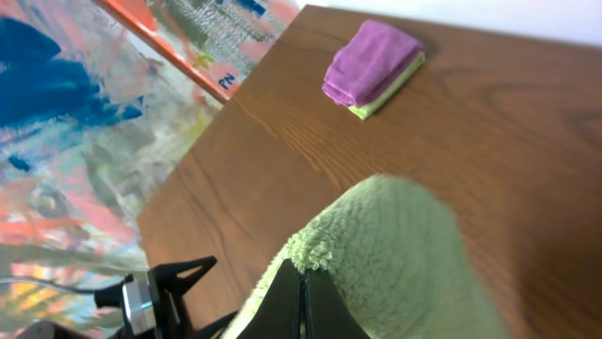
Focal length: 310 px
How much farther from the camera is point [340, 46] than point [372, 46]? Answer: 167 mm
Say whether point [95, 275] is located less than 2000 mm from the camera that shot this. Answer yes or no. Answer: yes
Depth-wise, how much farther is point [166, 156] than point [176, 46]? Answer: 152 mm
depth from camera for point [172, 137] Answer: 1129 mm
Depth of point [537, 68] from the viewer? Answer: 419 mm
